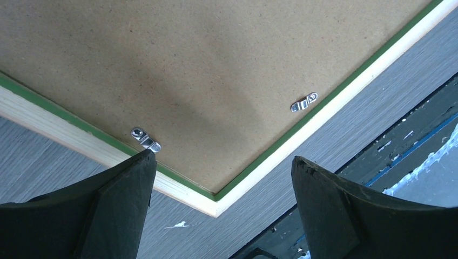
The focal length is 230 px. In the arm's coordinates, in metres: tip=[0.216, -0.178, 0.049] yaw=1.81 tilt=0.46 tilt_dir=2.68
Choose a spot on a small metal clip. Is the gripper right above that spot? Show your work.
Small metal clip: pixel (300, 105)
Where the gripper would land: (214, 139)
Offset right in the image ≈ 0.066 m
Offset up in the image ≈ 0.019 m
Image right, in the arm's axes = (cos(yaw), sin(yaw)) = (cos(1.81), sin(1.81)) = (-0.237, 0.972)
Image up, in the arm's axes = (-sin(yaw), cos(yaw)) = (-0.972, -0.237)
Move = offset right × image right + offset up × image up = 0.066 × (-0.237, 0.972) + 0.019 × (-0.972, -0.237) = (-0.034, 0.060) m
Goal = tip + move = (0.216, -0.178) + (-0.034, 0.060) = (0.182, -0.118) m
Distance to move = √((-0.034)² + 0.060²) = 0.069 m
Lined up (within 0.02 m)? 0.069 ≥ 0.02, so no
